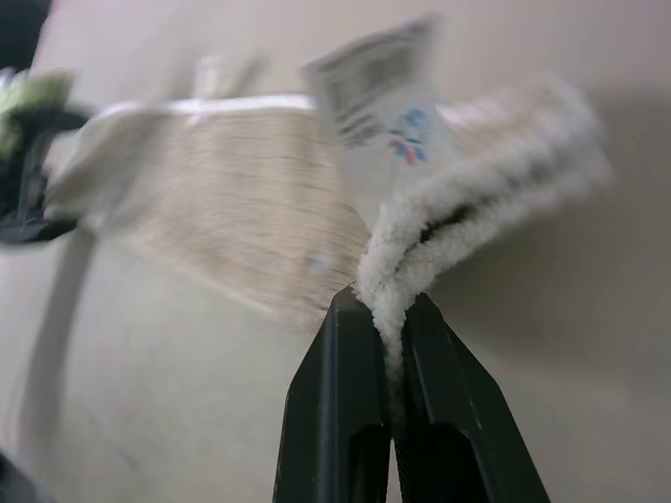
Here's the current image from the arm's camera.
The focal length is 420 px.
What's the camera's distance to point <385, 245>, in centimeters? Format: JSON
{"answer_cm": 7.5}

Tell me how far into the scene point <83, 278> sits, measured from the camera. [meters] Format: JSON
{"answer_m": 0.330}

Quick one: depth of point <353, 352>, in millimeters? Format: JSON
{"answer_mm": 65}

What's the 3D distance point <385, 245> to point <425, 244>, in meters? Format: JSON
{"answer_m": 0.008}

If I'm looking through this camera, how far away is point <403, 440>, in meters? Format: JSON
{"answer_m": 0.066}

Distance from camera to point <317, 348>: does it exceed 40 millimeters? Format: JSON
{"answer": true}

